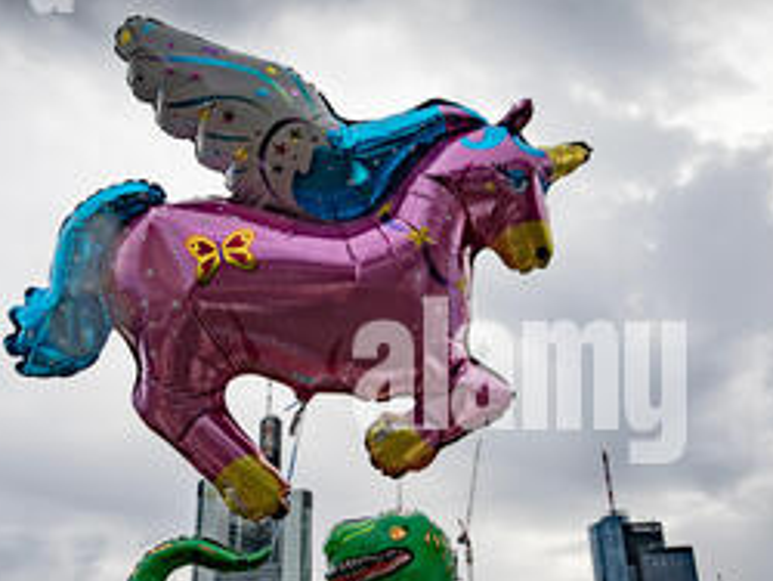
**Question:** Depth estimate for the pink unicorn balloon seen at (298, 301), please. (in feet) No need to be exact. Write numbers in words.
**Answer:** Five feet.

